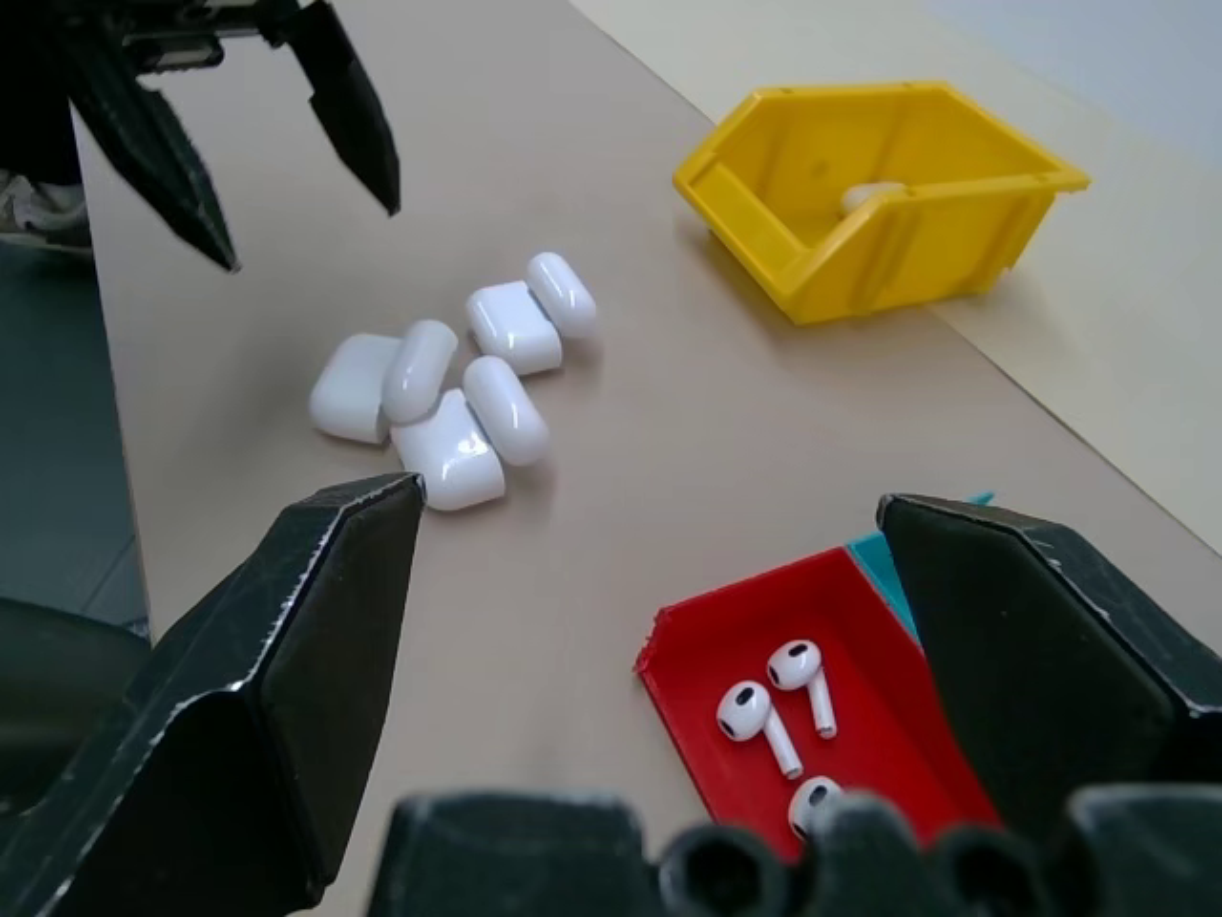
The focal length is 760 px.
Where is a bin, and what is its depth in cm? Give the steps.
Position in the image: (770, 176)
Edges: (779, 88), (982, 291)
Apparent size = √((982 − 779)² + (291 − 88)²) = 287 px
Real size ≈ 15.2 cm
Distance = focal length × real size ÷ apparent size = 760 × 15.2 ÷ 287 = 40.3 cm
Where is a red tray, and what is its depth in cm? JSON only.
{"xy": [892, 749], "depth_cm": 22.8}
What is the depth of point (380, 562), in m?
0.082
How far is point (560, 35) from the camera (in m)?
0.598
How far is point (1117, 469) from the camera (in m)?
0.336
